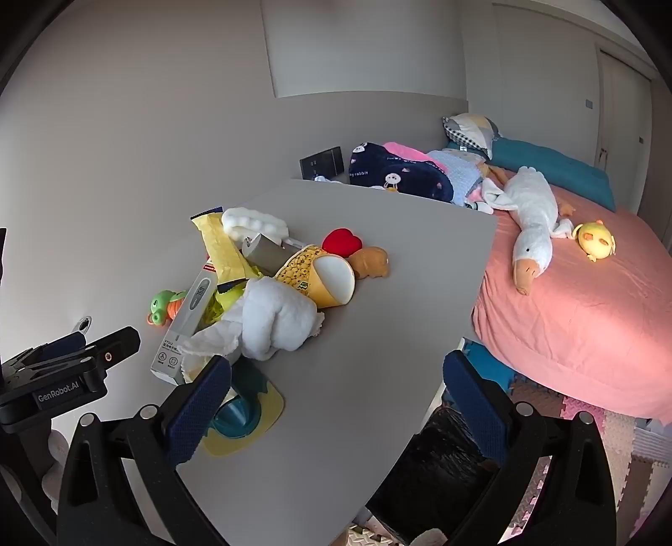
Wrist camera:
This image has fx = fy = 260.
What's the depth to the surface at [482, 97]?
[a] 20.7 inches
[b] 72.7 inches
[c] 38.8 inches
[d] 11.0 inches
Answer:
b
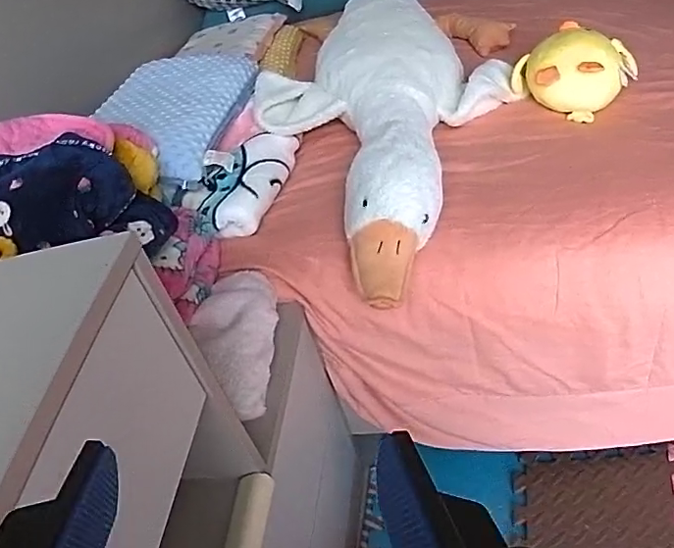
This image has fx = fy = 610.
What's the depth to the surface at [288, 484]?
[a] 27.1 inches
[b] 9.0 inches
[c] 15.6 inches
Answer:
a
